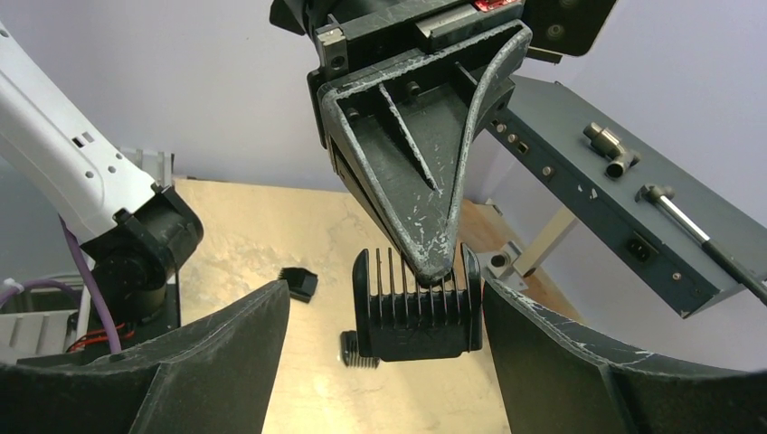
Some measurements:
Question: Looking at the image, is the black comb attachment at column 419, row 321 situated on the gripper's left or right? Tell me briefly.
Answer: From what I can see, right.

